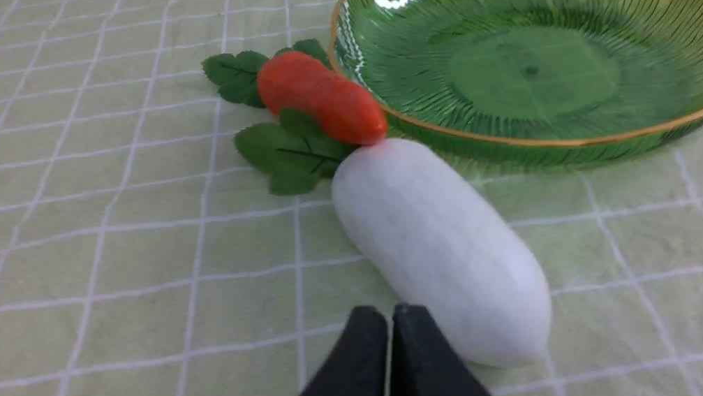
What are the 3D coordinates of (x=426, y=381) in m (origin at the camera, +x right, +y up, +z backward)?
(0.010, -0.025, -0.087)

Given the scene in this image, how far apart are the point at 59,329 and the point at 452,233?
6.84 inches

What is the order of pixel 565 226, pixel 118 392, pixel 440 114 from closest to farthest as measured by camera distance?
1. pixel 118 392
2. pixel 565 226
3. pixel 440 114

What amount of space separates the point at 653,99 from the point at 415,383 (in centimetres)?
31.0

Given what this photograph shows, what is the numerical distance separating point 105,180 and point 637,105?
0.979 ft

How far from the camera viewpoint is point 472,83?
0.383 meters

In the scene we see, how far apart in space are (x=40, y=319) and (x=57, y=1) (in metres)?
0.363

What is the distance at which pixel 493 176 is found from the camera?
0.324 metres

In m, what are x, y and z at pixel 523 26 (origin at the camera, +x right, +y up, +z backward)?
(0.118, 0.117, -0.429)

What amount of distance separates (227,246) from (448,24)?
225 mm

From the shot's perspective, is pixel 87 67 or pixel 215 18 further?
pixel 215 18

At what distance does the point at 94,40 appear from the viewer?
49.3 cm

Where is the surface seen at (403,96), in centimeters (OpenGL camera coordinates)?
(3.1, 6.0, -37.2)

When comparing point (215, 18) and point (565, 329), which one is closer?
point (565, 329)

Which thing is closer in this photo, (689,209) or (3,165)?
(689,209)

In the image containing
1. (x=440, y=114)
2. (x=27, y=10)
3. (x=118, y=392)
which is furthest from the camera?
(x=27, y=10)

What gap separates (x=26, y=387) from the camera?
0.255 meters

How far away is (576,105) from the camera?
35.8 cm

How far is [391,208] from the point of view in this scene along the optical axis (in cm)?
25.5

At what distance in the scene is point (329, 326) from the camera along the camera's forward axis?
0.286 meters

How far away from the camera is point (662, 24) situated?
14.86 inches

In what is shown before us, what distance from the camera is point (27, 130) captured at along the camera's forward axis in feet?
1.294

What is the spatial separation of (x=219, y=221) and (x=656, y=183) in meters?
0.224
